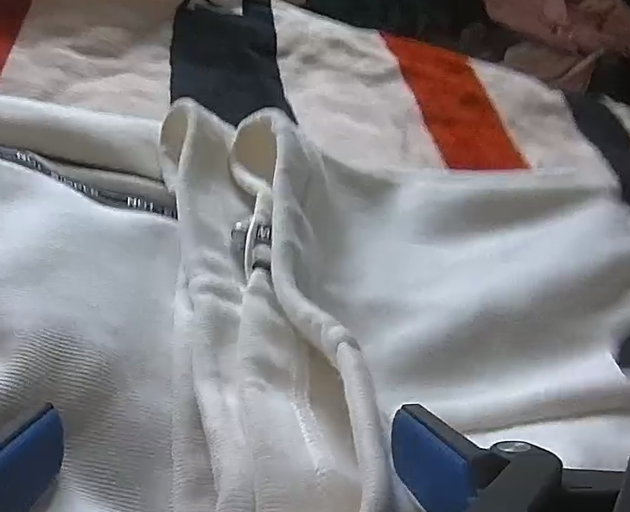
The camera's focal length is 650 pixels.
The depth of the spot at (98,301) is 20 cm.
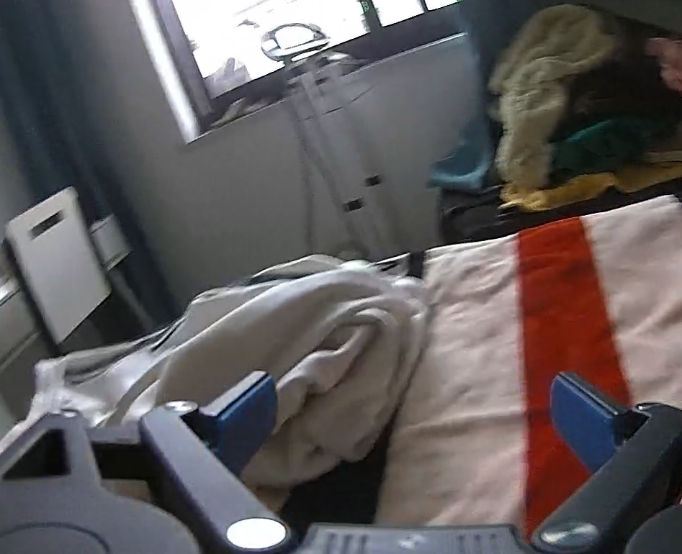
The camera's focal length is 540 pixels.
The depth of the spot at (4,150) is 187 cm.
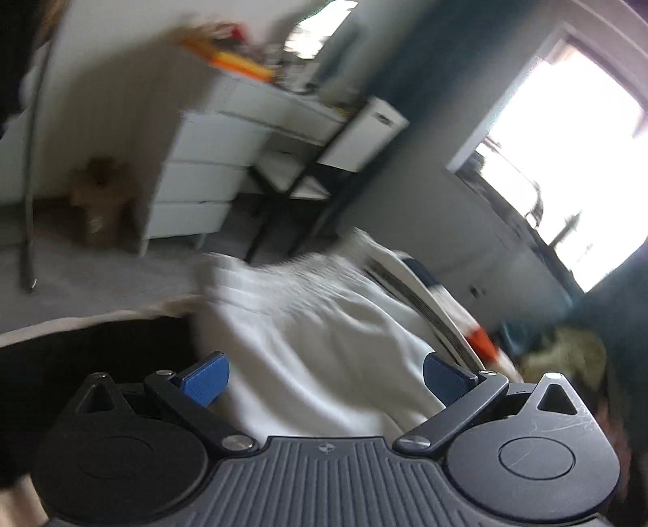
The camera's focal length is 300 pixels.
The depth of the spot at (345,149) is 116 cm.
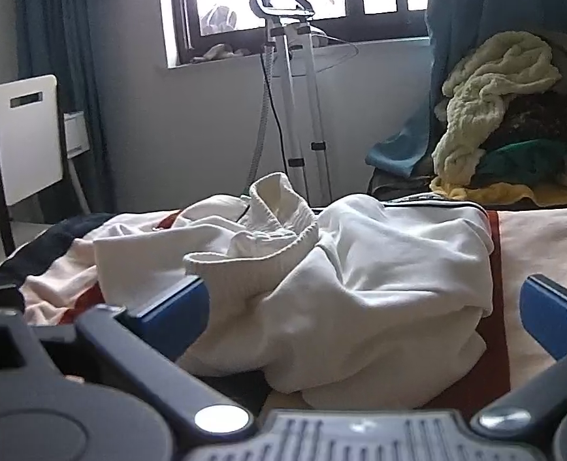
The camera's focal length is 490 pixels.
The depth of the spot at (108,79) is 195 cm.
